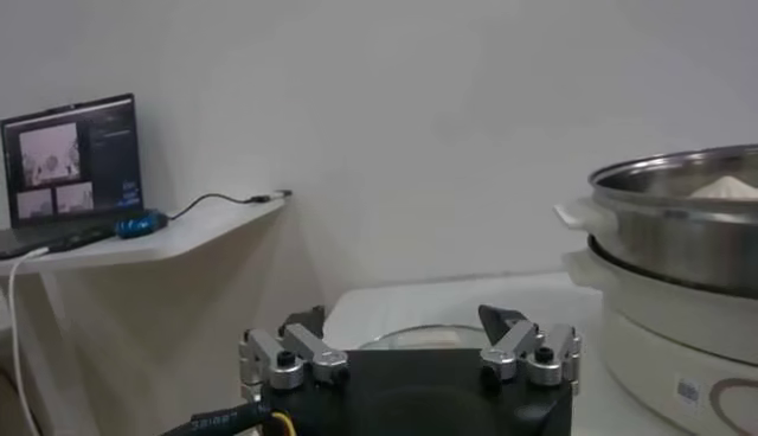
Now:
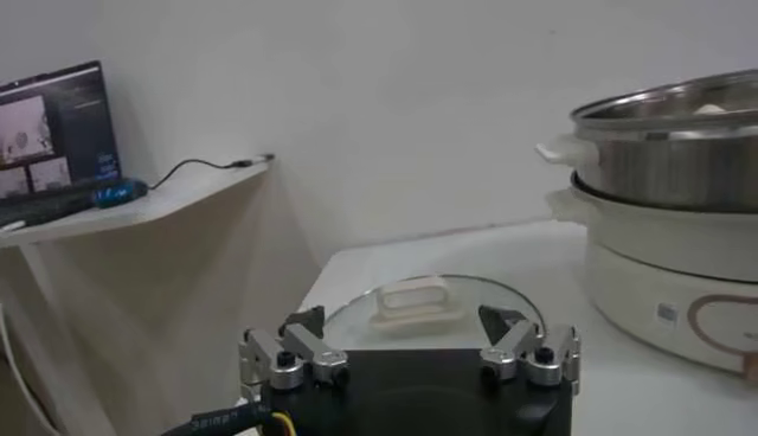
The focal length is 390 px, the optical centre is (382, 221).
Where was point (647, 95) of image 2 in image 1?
[665, 160]
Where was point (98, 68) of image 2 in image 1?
[131, 100]
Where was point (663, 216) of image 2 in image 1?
[684, 293]
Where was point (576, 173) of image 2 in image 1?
[593, 237]
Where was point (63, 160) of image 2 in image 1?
[88, 185]
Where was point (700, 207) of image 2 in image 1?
[722, 289]
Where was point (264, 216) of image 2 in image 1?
[278, 250]
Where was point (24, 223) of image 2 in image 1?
[47, 249]
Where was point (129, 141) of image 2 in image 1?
[153, 170]
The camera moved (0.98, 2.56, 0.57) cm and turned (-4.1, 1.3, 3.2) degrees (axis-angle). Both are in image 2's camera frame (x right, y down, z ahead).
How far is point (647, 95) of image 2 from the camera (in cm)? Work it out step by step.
In image 1: (665, 160)
Lens distortion: small
Corrected for the turn = (665, 160) rotated by (4.1, -1.3, -3.2) degrees = (651, 117)
Parallax in y = 117 - 95 = 22 px
Pixels from centre = 117 - 221 = -104 px
Depth = (focal length * move down - pixels from centre * move ahead) / parallax = (390 * 2.56 - (-104) * 0.57) / 22 = (998.4 - (-59.28)) / 22 = 1057.68 / 22 = 48.1 cm
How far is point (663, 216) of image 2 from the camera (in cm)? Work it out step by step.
In image 1: (684, 293)
Lens distortion: small
Corrected for the turn = (684, 293) rotated by (4.1, -1.3, -3.2) degrees = (670, 247)
Parallax in y = 247 - 216 = 31 px
Pixels from centre = 247 - 221 = 26 px
Depth = (focal length * move down - pixels from centre * move ahead) / parallax = (390 * 2.56 - 26 * 0.57) / 31 = (998.4 - 14.82) / 31 = 983.58 / 31 = 31.7 cm
